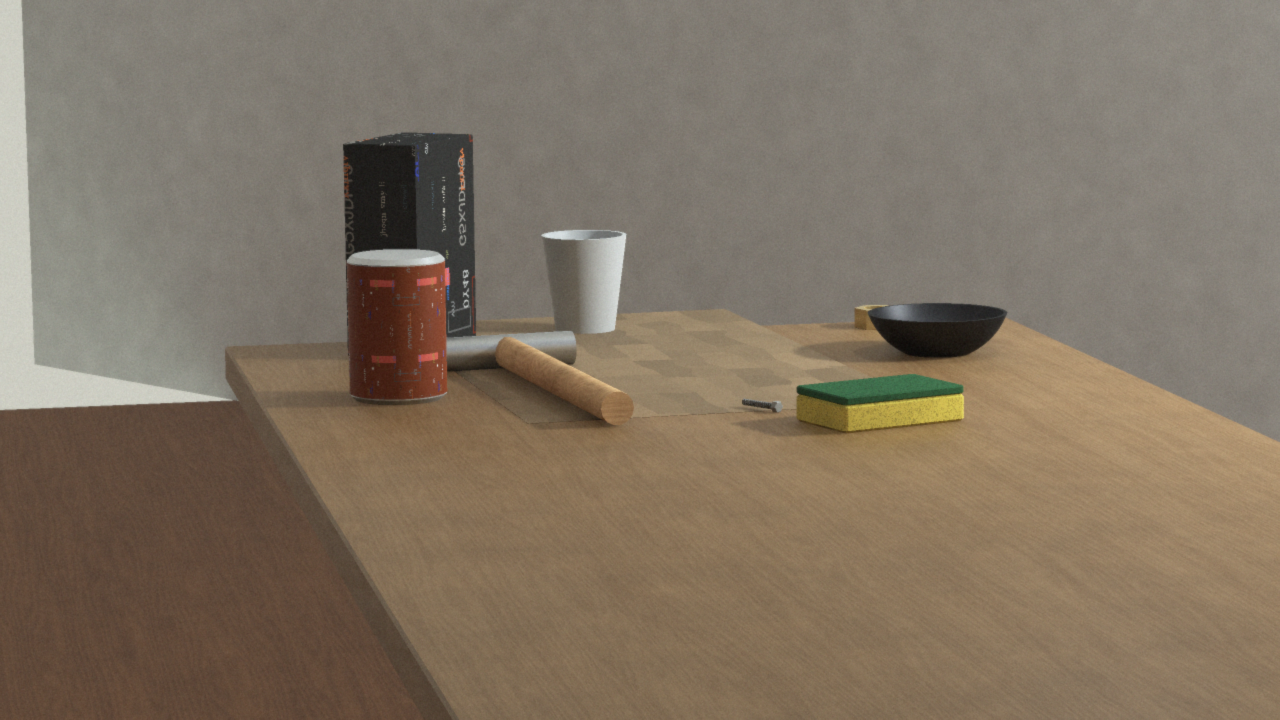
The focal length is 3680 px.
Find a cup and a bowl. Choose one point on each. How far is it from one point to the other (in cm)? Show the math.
Cup: at (584, 278), depth ~ 311.2 cm
Bowl: at (937, 327), depth ~ 293.9 cm
Difference in the image plane ~ 28.8 cm
Depth difference = 311.2 - 293.9 = 17.3 cm
Distance = sqrt(difference in the image plane**2 + depth difference**2) = sqrt(28.8**2 + 17.3**2) = 33.6 cm
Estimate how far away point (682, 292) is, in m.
6.41
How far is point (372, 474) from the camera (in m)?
2.48
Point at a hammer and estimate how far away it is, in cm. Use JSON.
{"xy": [542, 368], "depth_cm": 280.3}
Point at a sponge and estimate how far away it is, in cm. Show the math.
Pixel: (879, 403)
Edge pixels: (797, 411), (962, 395)
Apparent span = sqrt((962 - 797)**2 + (411 - 395)**2) = 166 px
True span ~ 12.0 cm
Depth = focal length * true span / apparent span = 3680 * 12.0 / 166 = 266.0 cm
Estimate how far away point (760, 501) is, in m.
2.37
